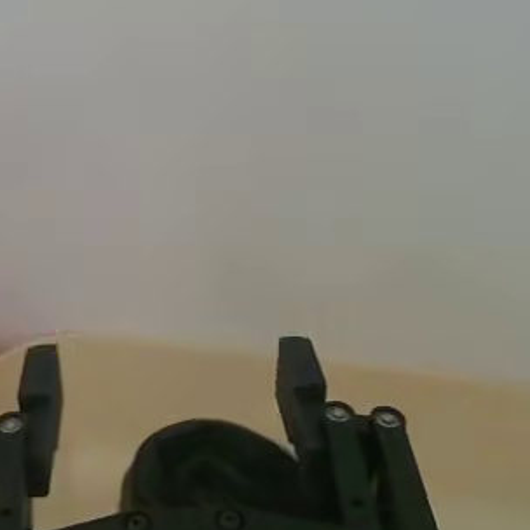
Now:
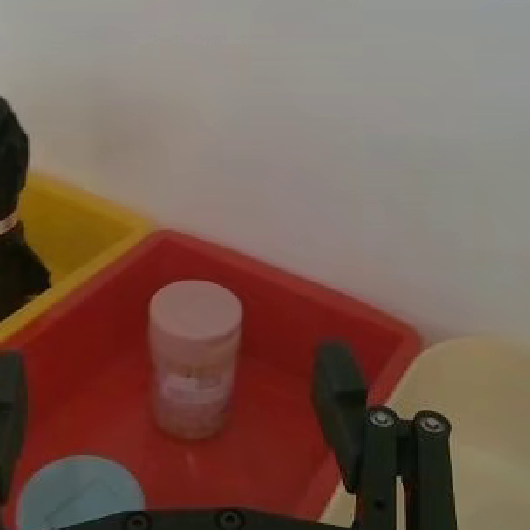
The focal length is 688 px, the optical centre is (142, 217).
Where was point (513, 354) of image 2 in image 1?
[76, 344]
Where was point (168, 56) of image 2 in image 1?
out of view
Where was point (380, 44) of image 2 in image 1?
out of view
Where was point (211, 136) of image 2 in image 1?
out of view
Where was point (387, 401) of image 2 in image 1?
out of view
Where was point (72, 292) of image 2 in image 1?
out of view
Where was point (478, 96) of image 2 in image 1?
out of view
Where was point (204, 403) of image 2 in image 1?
out of view
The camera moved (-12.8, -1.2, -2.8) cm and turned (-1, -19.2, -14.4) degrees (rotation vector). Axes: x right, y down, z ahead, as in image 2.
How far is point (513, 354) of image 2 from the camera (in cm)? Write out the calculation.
Match in image 1: (76, 344)
Lens distortion: small
Without the rotation = (76, 344) rotated by (1, 19.2, 14.4) degrees = (278, 342)
Shift in x = 278 - 513 = -235 px
Pixels from centre = 278 - 142 = 136 px
Depth = (focal length * move right - pixels from centre * move ahead) / shift = (688 * (-12.8) - 136 * (-2.8)) / (-235) = (-8806.4 - (-380.8)) / (-235) = -8425.6 / (-235) = 35.9 cm
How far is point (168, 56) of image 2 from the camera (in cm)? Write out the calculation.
Match in image 1: out of view, so can't triangulate
Depth by eye ≈ 42.2 cm
